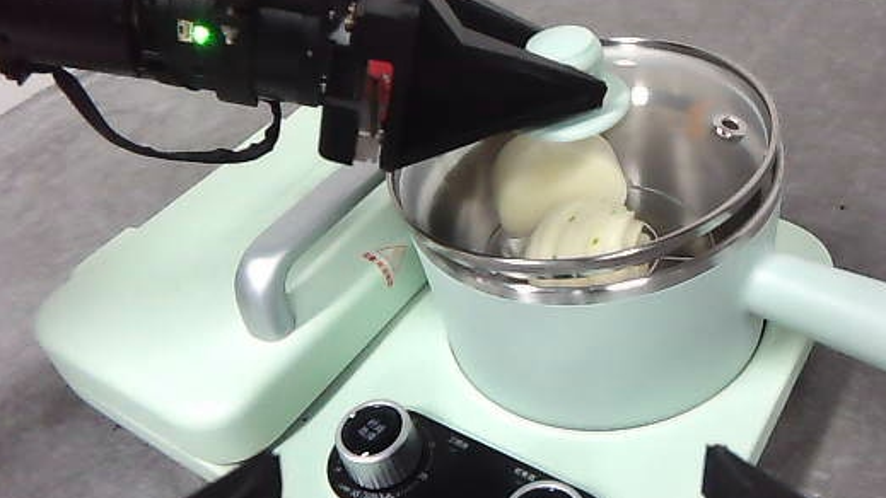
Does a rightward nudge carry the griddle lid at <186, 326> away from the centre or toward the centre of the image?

Toward the centre.

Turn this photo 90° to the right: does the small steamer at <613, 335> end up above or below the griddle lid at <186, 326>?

Below.

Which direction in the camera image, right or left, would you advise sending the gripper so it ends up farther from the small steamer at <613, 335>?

Left.

